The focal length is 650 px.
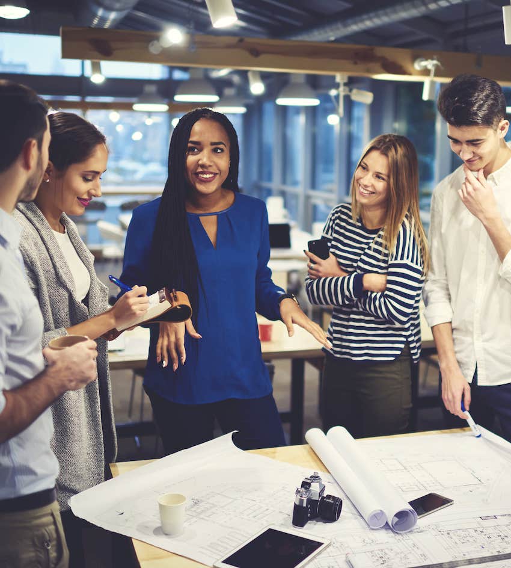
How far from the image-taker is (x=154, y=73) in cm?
1292

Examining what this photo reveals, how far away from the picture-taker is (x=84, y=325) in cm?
177

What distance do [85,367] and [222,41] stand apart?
3.60 m

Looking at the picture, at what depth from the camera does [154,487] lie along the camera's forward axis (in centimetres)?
174

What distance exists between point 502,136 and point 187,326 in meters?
1.17

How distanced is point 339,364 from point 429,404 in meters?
2.00

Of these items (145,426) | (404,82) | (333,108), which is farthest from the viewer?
(333,108)

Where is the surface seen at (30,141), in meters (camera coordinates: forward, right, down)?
(1.24, -0.43, -0.27)

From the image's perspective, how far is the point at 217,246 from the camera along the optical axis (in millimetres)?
2059

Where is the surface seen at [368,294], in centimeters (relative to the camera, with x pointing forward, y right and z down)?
(231, 40, 4)

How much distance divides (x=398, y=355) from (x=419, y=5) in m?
4.16

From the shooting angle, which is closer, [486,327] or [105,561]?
[486,327]

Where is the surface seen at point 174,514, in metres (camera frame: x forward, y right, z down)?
(1.49, -0.18, 0.53)

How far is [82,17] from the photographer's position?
8328 mm

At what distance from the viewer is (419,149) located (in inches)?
310

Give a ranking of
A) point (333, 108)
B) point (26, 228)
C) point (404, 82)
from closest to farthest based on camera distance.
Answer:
point (26, 228)
point (404, 82)
point (333, 108)

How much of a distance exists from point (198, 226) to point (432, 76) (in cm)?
329

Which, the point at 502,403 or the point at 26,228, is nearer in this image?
the point at 26,228

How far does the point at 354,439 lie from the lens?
2.17 m

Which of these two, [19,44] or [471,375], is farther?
[19,44]

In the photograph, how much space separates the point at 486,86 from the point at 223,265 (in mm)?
975

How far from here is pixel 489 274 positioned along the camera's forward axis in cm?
214

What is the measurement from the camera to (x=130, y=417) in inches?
182
